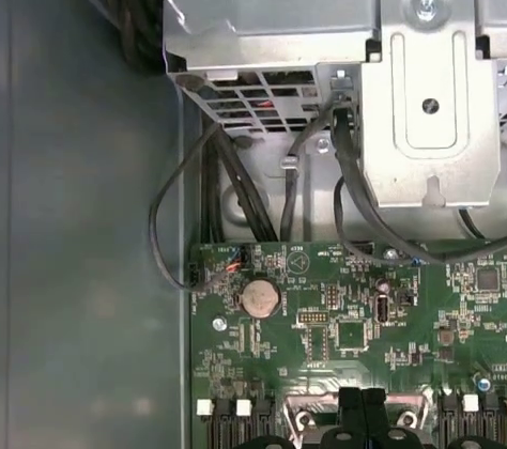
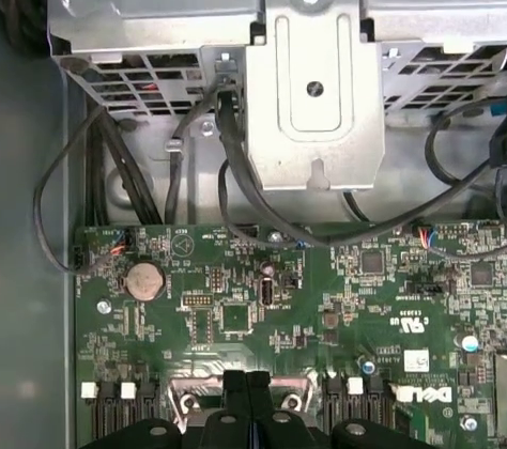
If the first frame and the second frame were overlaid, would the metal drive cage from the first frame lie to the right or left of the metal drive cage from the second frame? right
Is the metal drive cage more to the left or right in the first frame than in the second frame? right
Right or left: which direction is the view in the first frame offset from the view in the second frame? left
